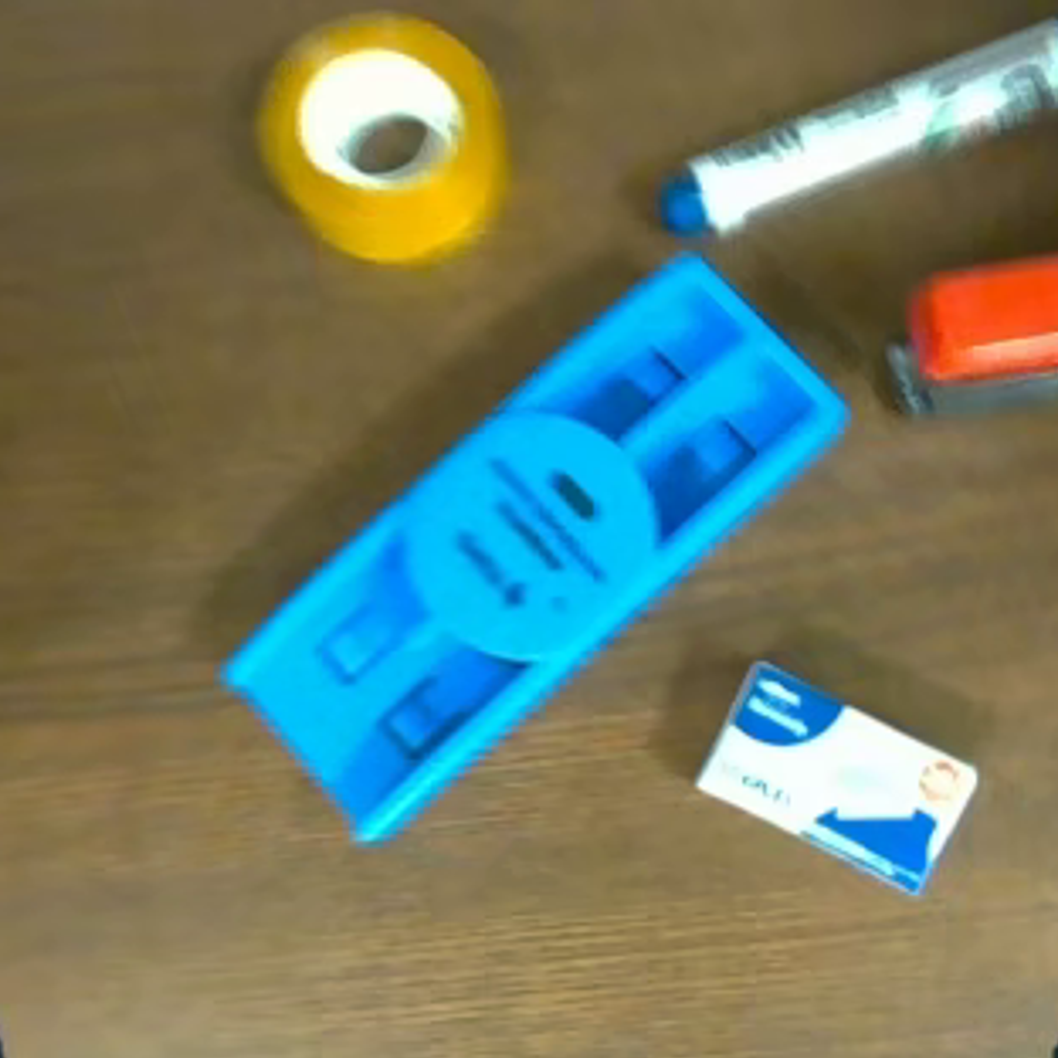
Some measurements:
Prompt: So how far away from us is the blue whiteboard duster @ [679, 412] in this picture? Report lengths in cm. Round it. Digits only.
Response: 24

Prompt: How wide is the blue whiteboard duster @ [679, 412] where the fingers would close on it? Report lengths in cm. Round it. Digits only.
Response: 5

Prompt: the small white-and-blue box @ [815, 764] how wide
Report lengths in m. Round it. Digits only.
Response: 0.03

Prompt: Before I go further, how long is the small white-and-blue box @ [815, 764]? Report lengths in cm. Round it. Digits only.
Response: 5

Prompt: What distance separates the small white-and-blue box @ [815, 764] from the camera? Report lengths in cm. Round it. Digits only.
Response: 24

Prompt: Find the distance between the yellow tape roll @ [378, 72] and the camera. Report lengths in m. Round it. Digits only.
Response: 0.26

